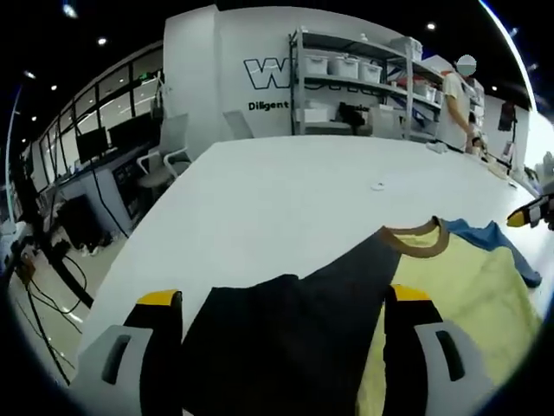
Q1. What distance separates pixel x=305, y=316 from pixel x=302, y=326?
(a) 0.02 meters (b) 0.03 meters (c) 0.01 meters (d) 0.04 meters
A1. (c)

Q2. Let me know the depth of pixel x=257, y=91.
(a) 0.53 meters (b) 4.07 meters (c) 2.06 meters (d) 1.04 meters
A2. (c)

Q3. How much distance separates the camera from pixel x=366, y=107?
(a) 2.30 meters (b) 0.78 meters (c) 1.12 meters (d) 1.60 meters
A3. (a)

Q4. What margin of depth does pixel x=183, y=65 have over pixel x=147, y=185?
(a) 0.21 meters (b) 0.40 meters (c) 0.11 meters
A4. (a)

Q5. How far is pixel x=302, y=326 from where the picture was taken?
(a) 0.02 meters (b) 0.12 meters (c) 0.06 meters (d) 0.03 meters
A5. (b)

